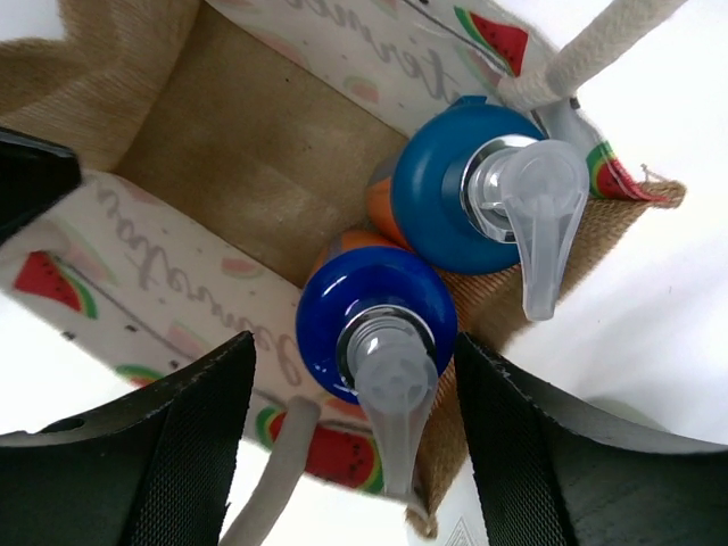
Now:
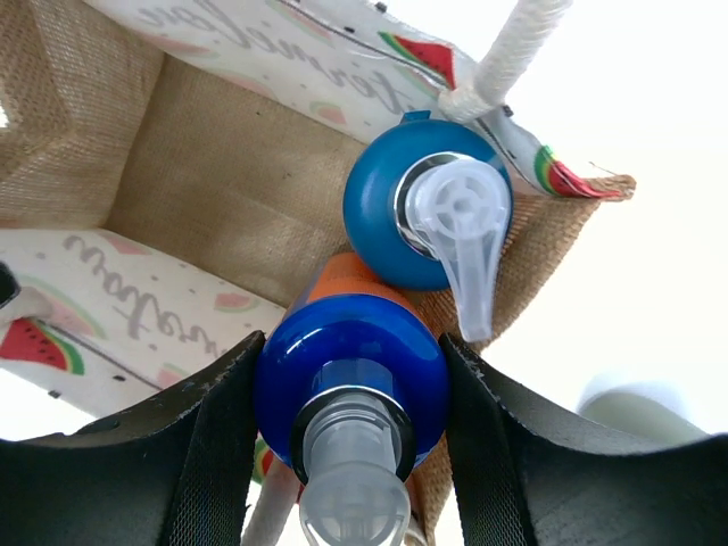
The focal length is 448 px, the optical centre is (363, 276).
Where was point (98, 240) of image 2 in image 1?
[113, 183]
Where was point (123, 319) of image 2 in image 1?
[134, 268]
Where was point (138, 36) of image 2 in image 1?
out of view
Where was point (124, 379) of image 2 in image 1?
[135, 330]
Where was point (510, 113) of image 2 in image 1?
[576, 105]
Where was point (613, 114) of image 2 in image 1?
[631, 134]
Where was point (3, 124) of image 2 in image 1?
[61, 36]
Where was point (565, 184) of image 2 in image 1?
[615, 184]
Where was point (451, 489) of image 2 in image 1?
[463, 471]
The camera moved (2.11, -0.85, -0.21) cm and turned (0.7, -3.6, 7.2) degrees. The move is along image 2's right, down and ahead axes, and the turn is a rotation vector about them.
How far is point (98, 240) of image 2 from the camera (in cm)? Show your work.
In image 1: (113, 183)
Lens distortion: small
Without the rotation = (113, 183) rotated by (-0.7, 3.6, -7.2) degrees = (140, 221)
Shift in x = 140 - 98 = 42 px
Pixels from centre = 140 - 363 = -223 px
Depth = (focal length · move right - pixels from centre · move ahead) / shift = (448 · 2.11 - (-223) · (-0.21)) / 42 = (945.28 - 46.83) / 42 = 898.45 / 42 = 21.4 cm
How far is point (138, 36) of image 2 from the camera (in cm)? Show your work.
In image 1: out of view, so can't triangulate
Depth by eye ≈ 21.2 cm
